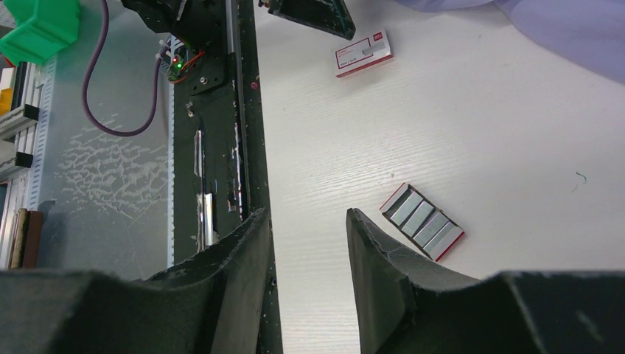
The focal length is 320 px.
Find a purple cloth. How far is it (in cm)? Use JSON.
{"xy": [575, 27], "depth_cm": 27.2}
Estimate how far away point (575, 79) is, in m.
0.287
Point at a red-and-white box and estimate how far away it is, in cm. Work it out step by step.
Position in the image: (368, 51)
Edge pixels: (335, 64), (388, 43)
Size in pixels = √((388 − 335)² + (64 − 43)²) = 57 px
True size ≈ 6.6 cm
Depth = focal length × true size ÷ size in pixels = 320 × 6.6 ÷ 57 = 37.1 cm
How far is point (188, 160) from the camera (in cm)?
46.0
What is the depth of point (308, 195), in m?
0.374
